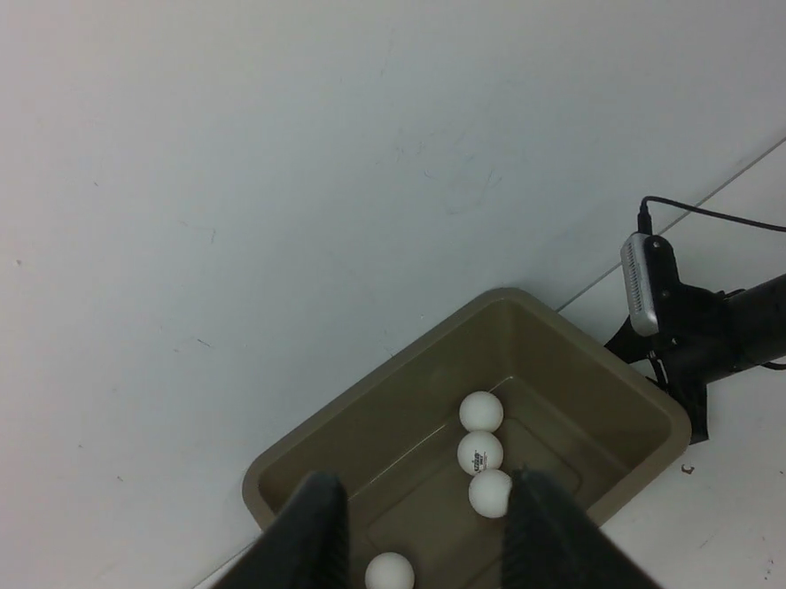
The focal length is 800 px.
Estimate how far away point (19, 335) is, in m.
0.467
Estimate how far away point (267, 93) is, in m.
0.476
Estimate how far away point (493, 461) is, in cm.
67.6
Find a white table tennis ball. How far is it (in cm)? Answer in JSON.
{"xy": [390, 577], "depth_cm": 61.9}
